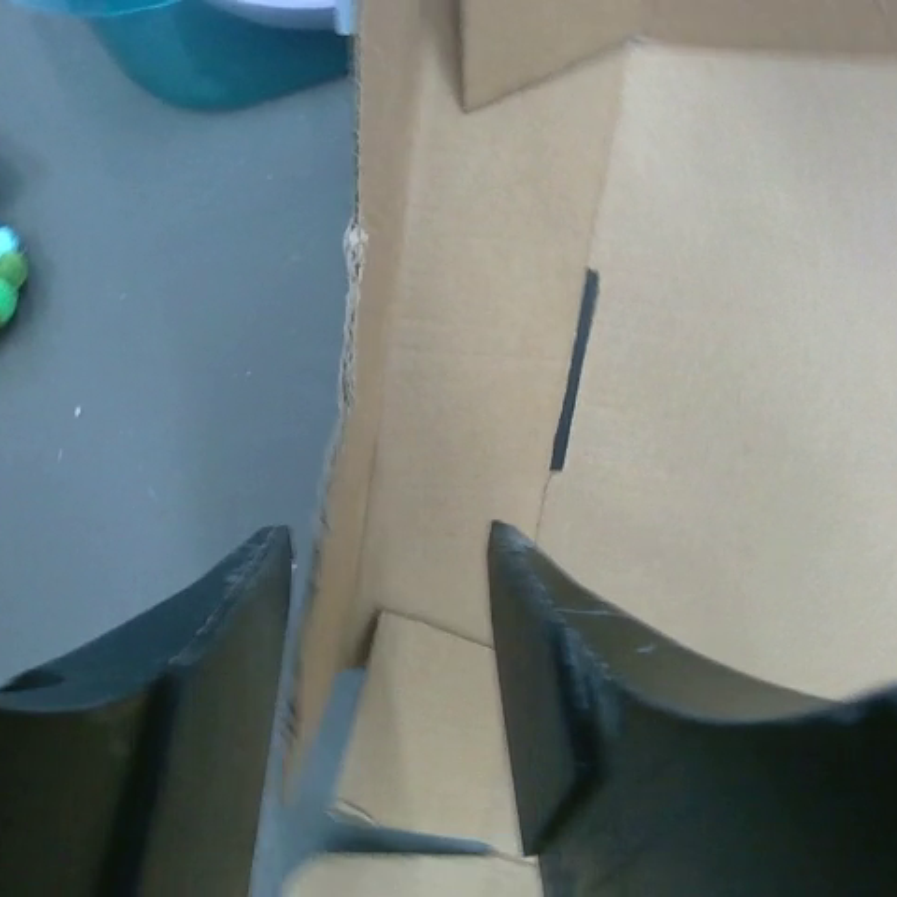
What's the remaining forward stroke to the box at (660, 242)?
Counting only the direction the gripper points, the box at (660, 242) is ahead of the jaw tips by 3.4 inches.

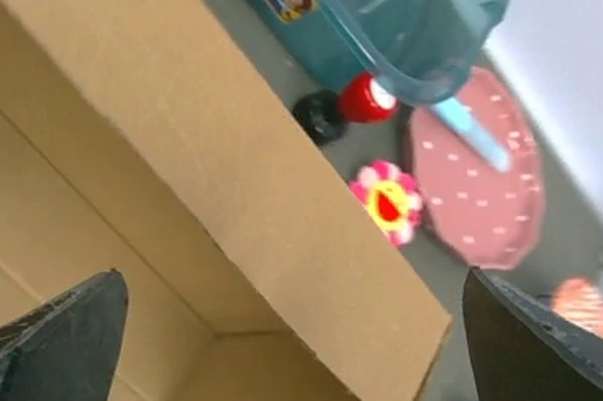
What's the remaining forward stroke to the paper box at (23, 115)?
Counting only the direction the gripper points, the paper box at (23, 115) is ahead of the jaw tips by 6.7 inches.

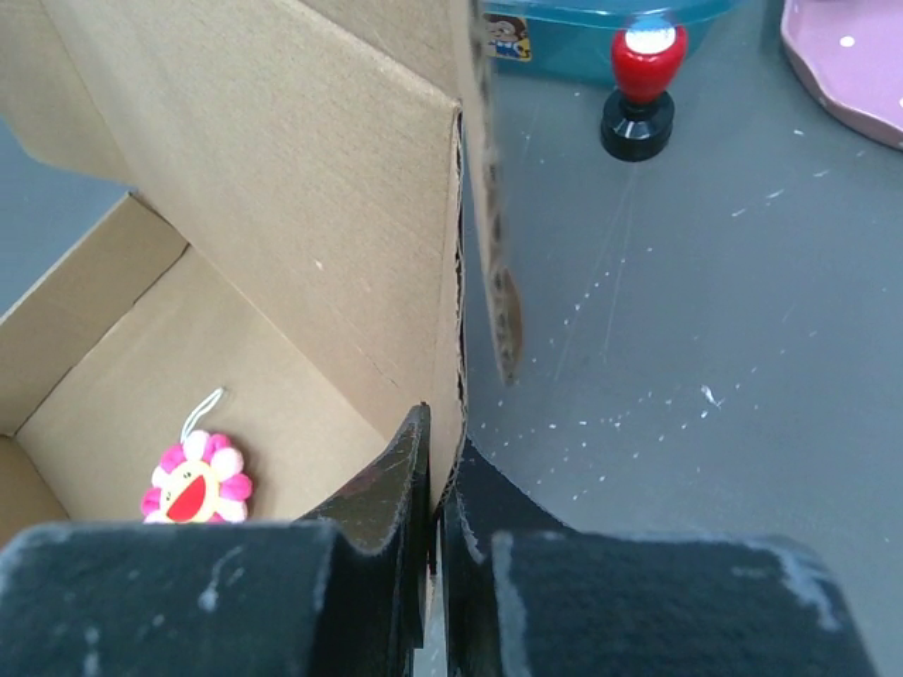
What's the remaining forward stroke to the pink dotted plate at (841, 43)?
Counting only the direction the gripper points, the pink dotted plate at (841, 43) is ahead of the jaw tips by 9.9 inches.

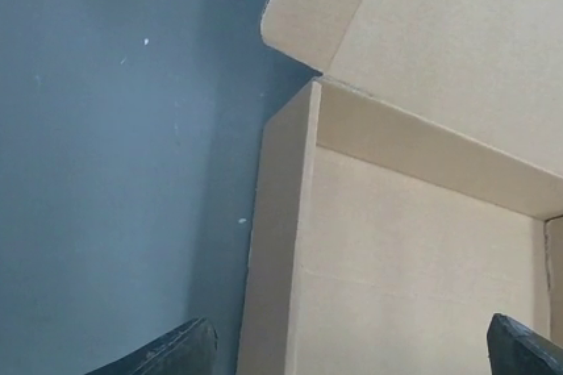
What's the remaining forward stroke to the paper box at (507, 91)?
Counting only the direction the gripper points, the paper box at (507, 91) is ahead of the jaw tips by 7.0 inches.

